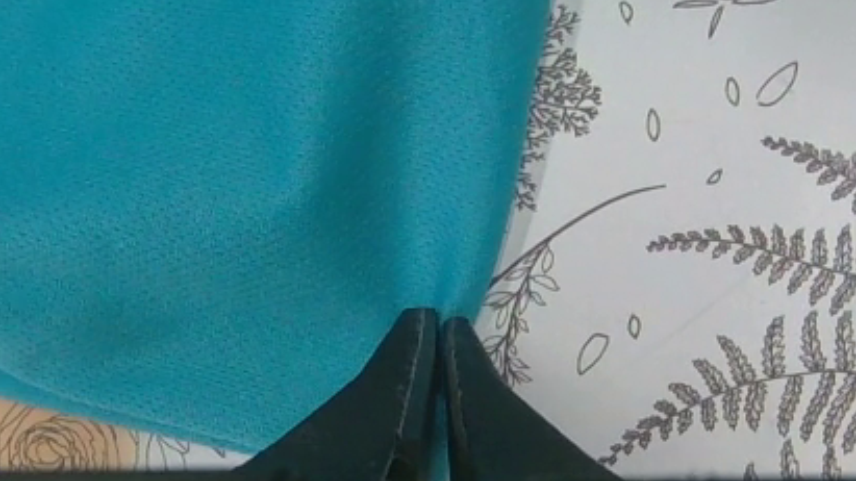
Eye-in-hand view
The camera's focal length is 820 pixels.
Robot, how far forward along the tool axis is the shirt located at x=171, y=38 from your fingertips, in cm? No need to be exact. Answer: roughly 3 cm
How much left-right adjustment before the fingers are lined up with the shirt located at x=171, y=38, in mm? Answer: left: 46 mm
